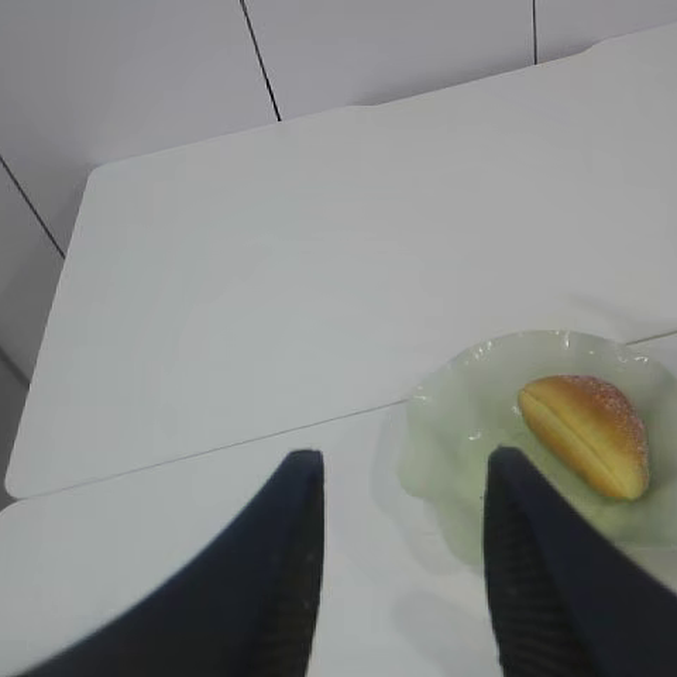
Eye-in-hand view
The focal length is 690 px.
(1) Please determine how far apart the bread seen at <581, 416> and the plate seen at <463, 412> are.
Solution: 0.102 metres
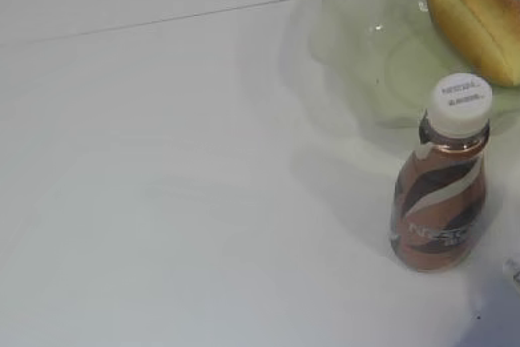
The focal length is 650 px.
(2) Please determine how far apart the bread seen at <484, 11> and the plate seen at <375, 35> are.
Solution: 0.095 metres
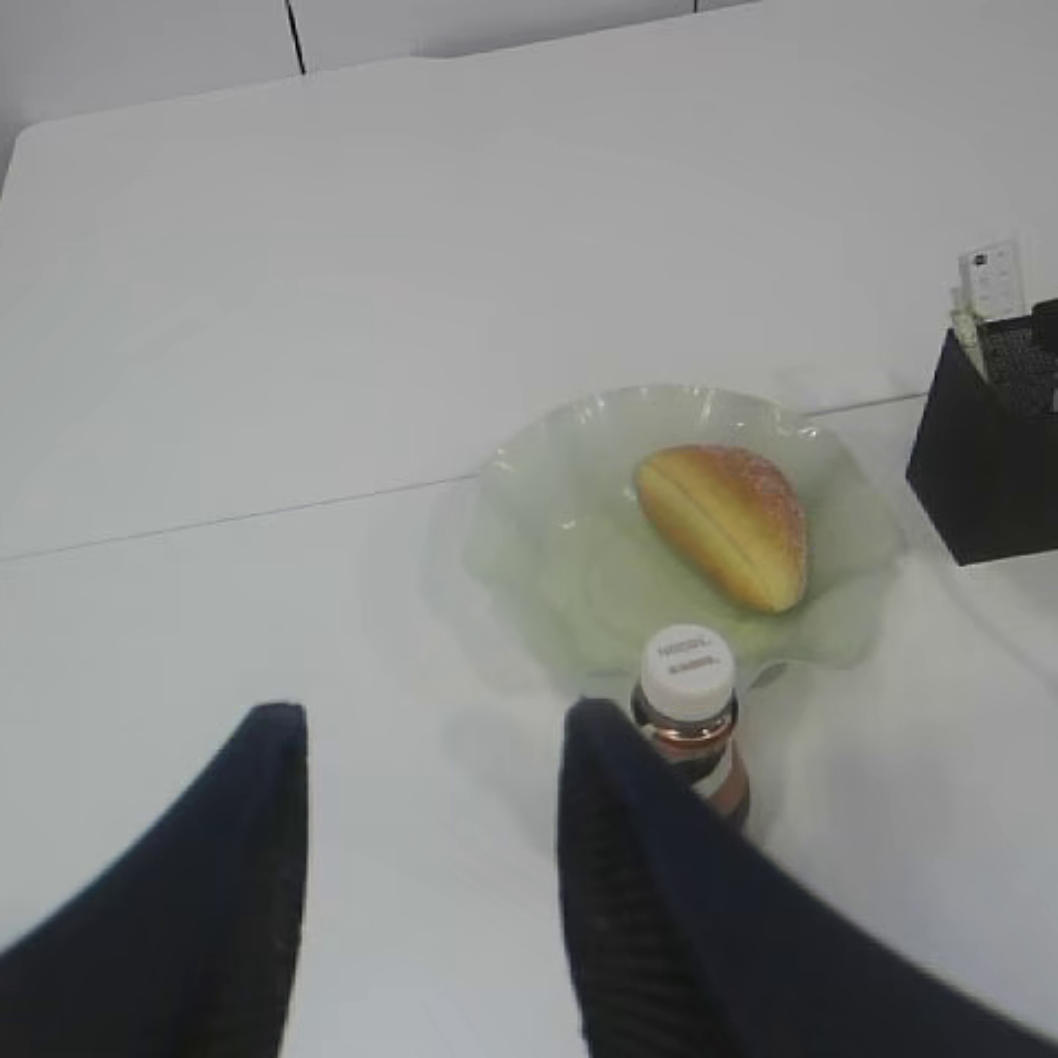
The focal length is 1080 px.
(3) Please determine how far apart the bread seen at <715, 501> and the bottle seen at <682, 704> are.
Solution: 0.214 metres
